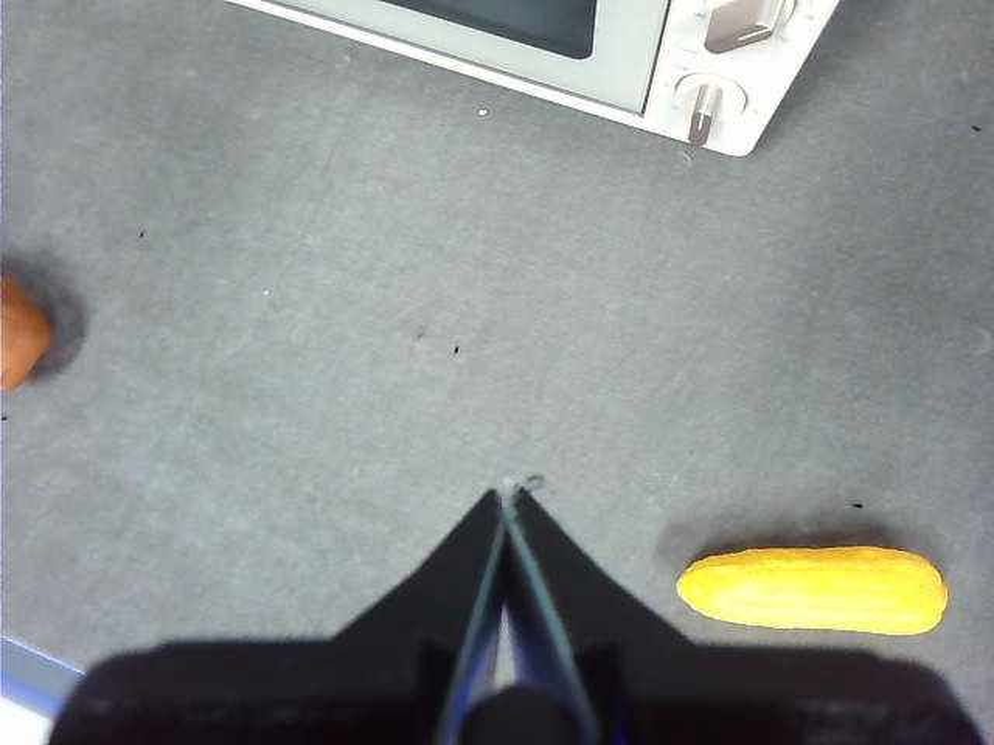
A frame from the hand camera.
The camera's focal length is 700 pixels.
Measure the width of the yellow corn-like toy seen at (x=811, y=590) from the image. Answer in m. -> 0.041
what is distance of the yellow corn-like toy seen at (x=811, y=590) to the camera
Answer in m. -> 0.357
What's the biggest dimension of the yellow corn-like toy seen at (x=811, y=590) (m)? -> 0.135
